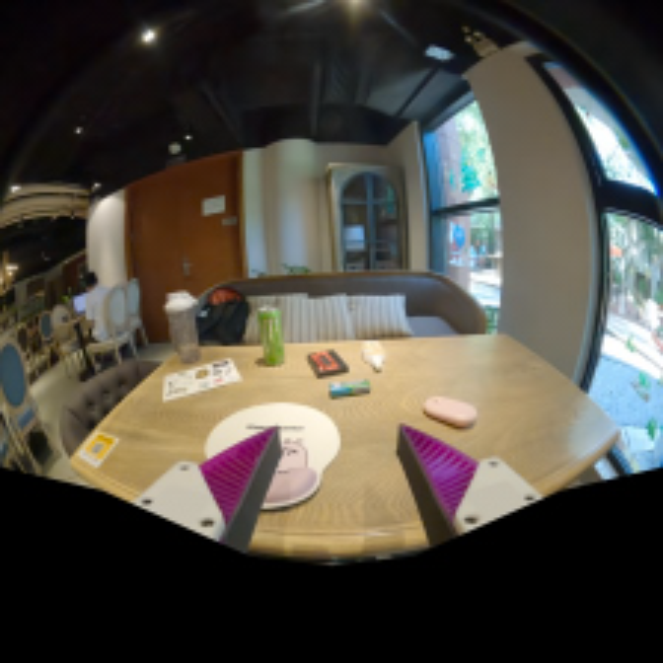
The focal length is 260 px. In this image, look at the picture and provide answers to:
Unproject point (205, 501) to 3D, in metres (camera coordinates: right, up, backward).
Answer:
(-0.047, -0.063, -0.071)

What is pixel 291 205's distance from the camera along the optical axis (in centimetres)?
279.0

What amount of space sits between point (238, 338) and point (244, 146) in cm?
262.2

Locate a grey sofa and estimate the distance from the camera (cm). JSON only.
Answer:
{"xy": [389, 285], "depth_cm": 166.4}

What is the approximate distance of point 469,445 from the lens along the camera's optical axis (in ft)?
1.140

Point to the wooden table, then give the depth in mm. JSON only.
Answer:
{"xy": [445, 371], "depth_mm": 592}

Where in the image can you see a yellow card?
(99, 448)

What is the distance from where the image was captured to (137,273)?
283.2cm

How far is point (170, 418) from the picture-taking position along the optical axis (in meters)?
0.443

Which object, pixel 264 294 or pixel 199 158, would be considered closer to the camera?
pixel 264 294

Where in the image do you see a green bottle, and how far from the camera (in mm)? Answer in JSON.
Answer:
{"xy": [270, 335], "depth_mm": 653}

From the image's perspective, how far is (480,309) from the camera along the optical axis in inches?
47.70

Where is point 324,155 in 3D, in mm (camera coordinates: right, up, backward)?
(-101, 2266, -2788)

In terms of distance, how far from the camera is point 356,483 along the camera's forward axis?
1.011 feet

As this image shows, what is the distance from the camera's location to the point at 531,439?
316 millimetres

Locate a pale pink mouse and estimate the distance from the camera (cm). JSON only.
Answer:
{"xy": [291, 478], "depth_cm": 30.9}

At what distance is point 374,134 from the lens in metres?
2.580

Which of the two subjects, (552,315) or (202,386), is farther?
(552,315)

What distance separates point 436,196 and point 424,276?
1128 mm

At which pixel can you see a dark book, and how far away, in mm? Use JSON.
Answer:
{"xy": [327, 362], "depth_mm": 650}

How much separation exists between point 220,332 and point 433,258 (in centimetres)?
202.7

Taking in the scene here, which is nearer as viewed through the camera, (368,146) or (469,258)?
(469,258)

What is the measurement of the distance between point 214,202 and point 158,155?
1359mm
